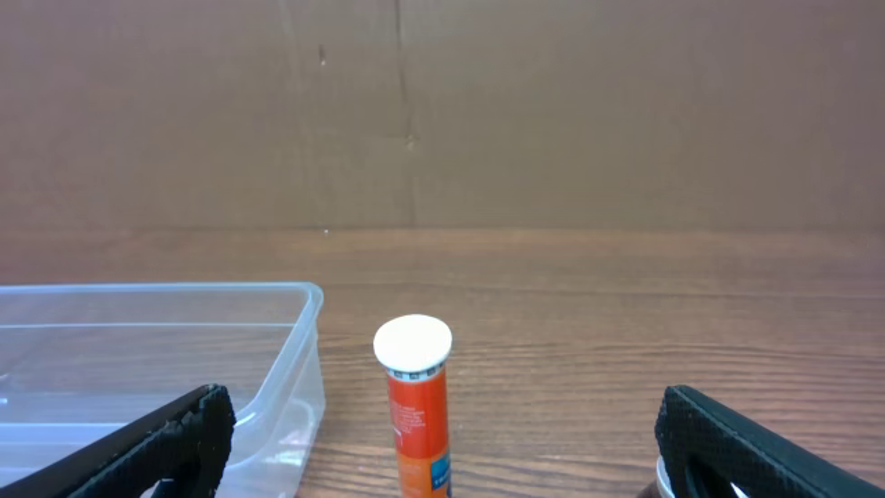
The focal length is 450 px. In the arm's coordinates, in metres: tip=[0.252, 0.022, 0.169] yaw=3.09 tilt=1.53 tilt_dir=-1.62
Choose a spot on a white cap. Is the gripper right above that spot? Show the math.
White cap: pixel (412, 339)
Where the gripper would land: below the image
Offset right in the image: about -0.014 m
Offset up in the image: about 0.089 m
Image right, in the arm's axes = (cos(yaw), sin(yaw)) = (cos(3.09), sin(3.09)) = (-0.999, 0.052)
Image up, in the arm's axes = (-sin(yaw), cos(yaw)) = (-0.052, -0.999)
Move = offset right * image right + offset up * image up = -0.014 * (-0.999, 0.052) + 0.089 * (-0.052, -0.999) = (0.009, -0.090) m
New position = tip + move = (0.252, 0.022) + (0.009, -0.090) = (0.261, -0.068) m
Length of the move = sqrt(0.009^2 + (-0.090)^2) = 0.090 m
Lined up (within 0.02 m)? 0.090 >= 0.02, so no
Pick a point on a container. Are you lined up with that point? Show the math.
Container: pixel (112, 346)
Where the gripper would land: below the image
Offset right in the image: about -0.274 m
Offset up in the image: about 0.216 m
Image right, in the arm's axes = (cos(yaw), sin(yaw)) = (cos(3.09), sin(3.09)) = (-0.999, 0.052)
Image up, in the arm's axes = (-sin(yaw), cos(yaw)) = (-0.052, -0.999)
Move = offset right * image right + offset up * image up = -0.274 * (-0.999, 0.052) + 0.216 * (-0.052, -0.999) = (0.262, -0.230) m
New position = tip + move = (0.252, 0.022) + (0.262, -0.230) = (0.514, -0.208) m
Length of the move = sqrt(0.262^2 + (-0.230)^2) = 0.349 m
Lined up (within 0.02 m)? 0.349 >= 0.02, so no
